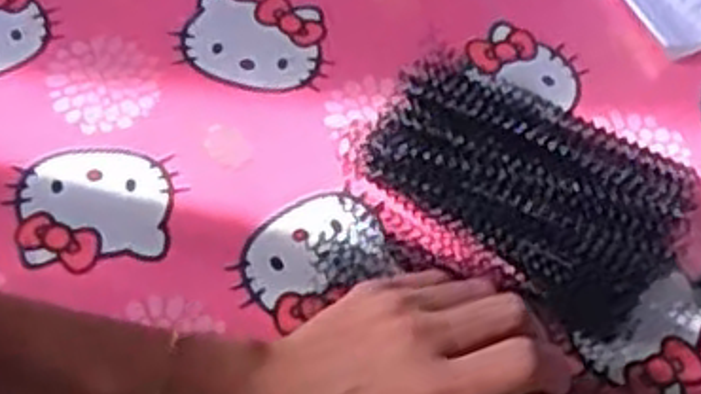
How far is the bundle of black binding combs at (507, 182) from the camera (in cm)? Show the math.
Edges: (397, 93), (669, 273)
Real size: about 17.2 cm
Size in the image = sqrt((669 - 397)^2 + (273 - 93)^2) = 326 px
Focal length: about 1160 px
Distance from the camera = focal length * real size / size in the image = 1160 * 17.2 / 326 = 61.2 cm
